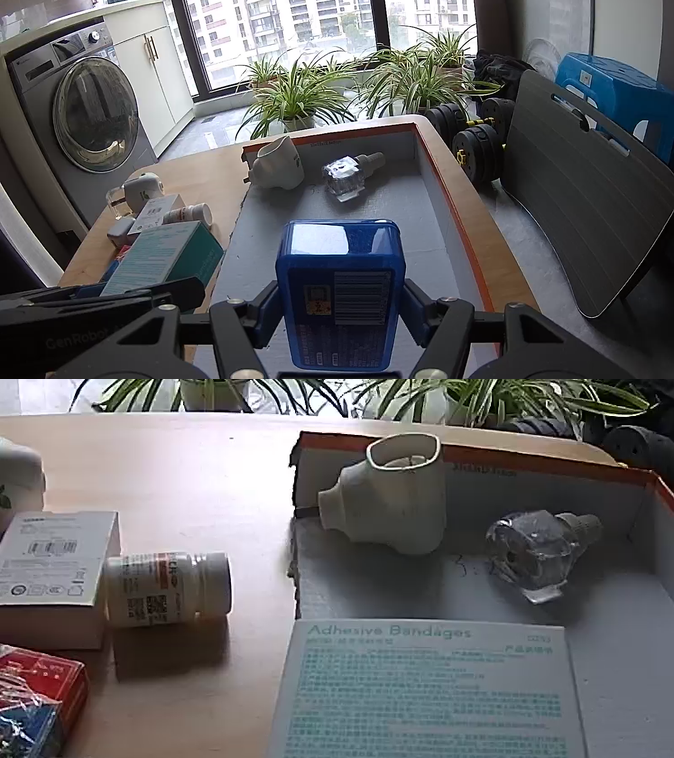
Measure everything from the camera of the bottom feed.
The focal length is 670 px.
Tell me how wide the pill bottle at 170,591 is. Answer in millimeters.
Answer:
32
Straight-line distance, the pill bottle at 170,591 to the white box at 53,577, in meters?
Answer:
0.056
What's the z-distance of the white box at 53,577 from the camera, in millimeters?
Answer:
262
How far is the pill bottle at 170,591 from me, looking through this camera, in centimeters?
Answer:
27.3
